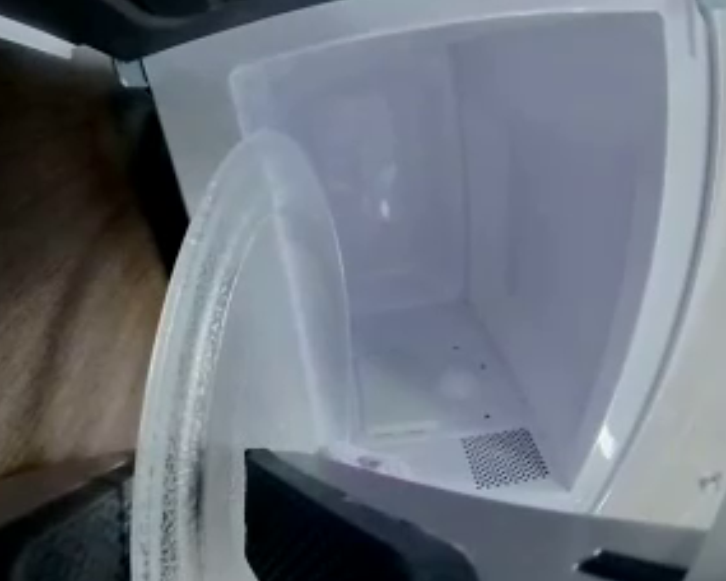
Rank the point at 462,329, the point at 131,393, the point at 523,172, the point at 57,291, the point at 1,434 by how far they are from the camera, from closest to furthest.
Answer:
the point at 1,434 → the point at 57,291 → the point at 131,393 → the point at 523,172 → the point at 462,329

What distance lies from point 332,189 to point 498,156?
167 millimetres

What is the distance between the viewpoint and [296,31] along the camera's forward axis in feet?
0.375

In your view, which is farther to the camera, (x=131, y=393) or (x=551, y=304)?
(x=551, y=304)

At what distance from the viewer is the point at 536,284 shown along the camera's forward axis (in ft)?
1.185

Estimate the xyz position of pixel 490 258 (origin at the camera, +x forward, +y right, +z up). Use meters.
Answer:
(0.420, 0.132, 0.031)

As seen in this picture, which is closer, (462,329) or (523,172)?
(523,172)

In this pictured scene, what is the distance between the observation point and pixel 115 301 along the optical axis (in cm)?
11.3

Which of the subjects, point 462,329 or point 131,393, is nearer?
point 131,393

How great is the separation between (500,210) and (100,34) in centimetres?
37.0

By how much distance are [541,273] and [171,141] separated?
322mm

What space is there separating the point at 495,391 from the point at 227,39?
341mm

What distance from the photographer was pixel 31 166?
0.235 feet

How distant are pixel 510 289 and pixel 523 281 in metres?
0.023

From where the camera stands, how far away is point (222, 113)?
0.414ft

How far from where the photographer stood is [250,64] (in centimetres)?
12.1

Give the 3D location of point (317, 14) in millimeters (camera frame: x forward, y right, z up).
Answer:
(111, -9, 90)

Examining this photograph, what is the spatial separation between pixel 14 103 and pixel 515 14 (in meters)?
0.165

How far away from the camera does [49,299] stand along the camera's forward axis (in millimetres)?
77

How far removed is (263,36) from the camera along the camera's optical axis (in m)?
0.113

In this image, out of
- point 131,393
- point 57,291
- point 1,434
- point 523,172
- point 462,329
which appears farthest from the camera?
point 462,329

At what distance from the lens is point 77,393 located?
8.6cm

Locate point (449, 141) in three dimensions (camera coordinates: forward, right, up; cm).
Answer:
(39.7, 9.4, 14.8)
